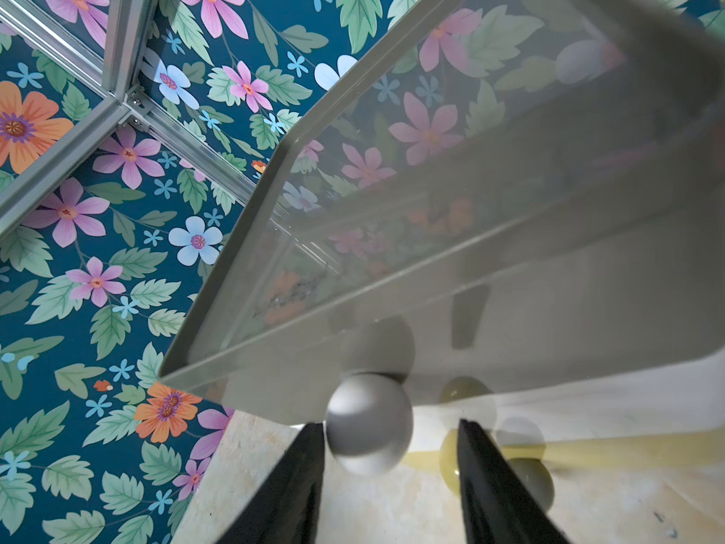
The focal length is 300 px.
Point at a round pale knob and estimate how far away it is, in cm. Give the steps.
Pixel: (369, 416)
Edges: (325, 424), (413, 424)
Apparent span = 413 - 325 = 88 px
True span ≈ 2.7 cm
Depth = focal length · true span / apparent span = 300 · 2.7 / 88 = 9.2 cm
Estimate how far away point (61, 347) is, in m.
0.453
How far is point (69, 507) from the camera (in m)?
0.448
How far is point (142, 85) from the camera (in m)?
0.491
